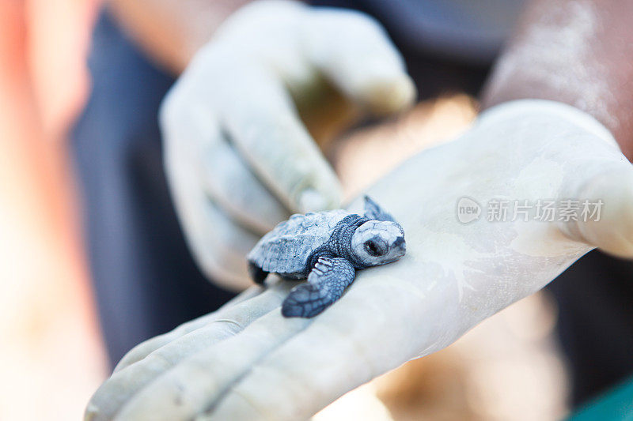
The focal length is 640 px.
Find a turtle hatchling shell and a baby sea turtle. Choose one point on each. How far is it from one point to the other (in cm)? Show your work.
Turtle hatchling shell: pixel (294, 242), depth ≈ 22.8 cm
Baby sea turtle: pixel (325, 253), depth ≈ 22.2 cm
Difference across the image ≈ 1.2 cm
Depth difference = 22.8 - 22.2 = 0.6 cm
Distance = √(difference across the image² + depth difference²) = √(1.2² + 0.6²) = 1.3 cm
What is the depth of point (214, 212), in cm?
30.7
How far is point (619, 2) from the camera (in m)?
0.267
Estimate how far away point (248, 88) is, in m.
0.291
